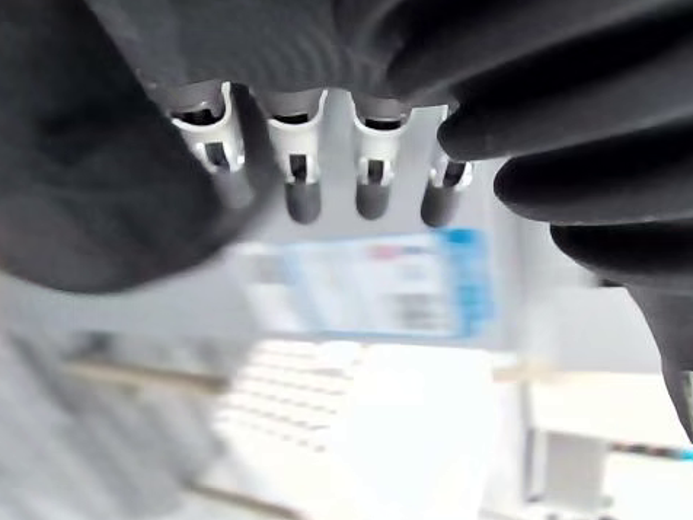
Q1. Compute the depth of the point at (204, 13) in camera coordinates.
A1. 7.1 centimeters.

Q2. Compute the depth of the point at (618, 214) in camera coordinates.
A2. 6.7 centimeters.

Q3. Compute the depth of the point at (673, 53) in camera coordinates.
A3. 4.7 centimeters.

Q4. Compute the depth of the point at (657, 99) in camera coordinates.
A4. 5.0 centimeters.

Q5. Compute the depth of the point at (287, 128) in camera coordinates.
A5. 12.3 centimeters.

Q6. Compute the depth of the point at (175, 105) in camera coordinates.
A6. 9.7 centimeters.

